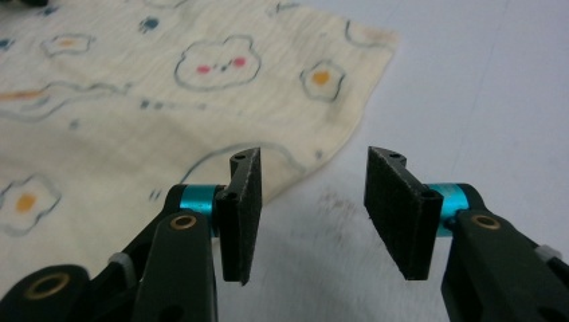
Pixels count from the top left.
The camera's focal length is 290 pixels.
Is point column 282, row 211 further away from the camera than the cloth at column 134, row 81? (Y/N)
N

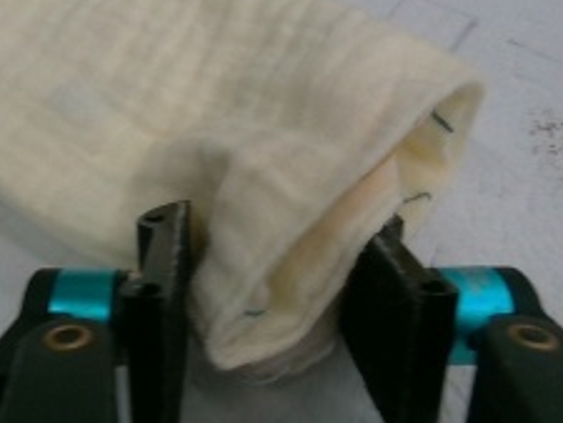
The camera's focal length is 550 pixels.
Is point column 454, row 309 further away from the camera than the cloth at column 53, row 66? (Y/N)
N

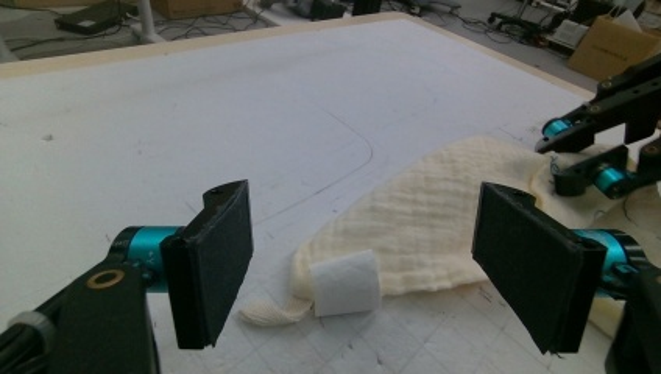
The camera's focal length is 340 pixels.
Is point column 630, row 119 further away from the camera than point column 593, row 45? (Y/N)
N

